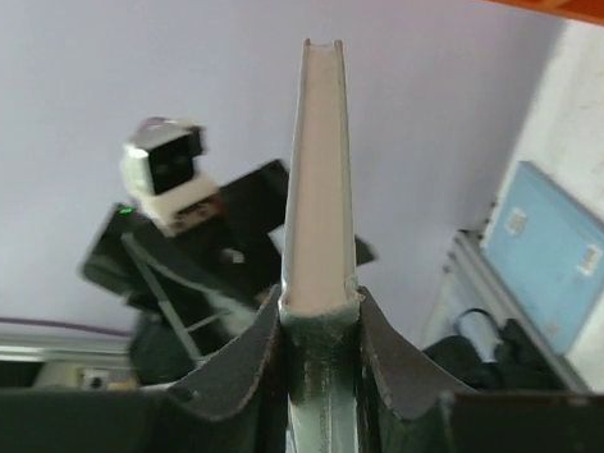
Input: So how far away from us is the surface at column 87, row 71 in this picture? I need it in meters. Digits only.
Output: 0.654
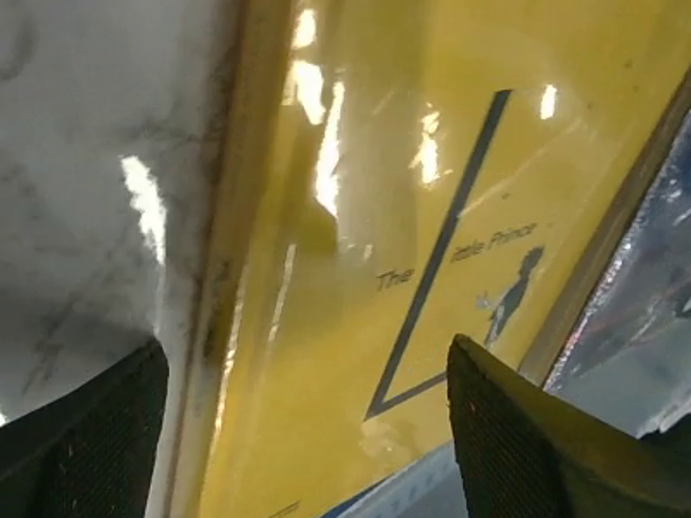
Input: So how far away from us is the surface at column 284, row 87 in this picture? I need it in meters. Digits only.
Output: 0.106
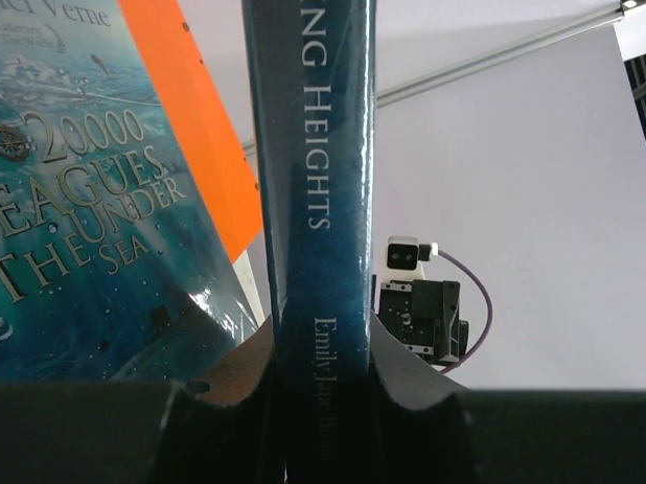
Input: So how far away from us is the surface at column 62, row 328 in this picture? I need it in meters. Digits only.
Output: 0.137
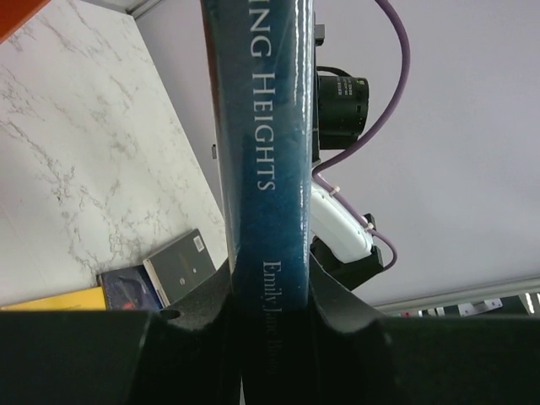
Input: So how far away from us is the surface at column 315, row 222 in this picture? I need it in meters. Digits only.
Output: 0.439
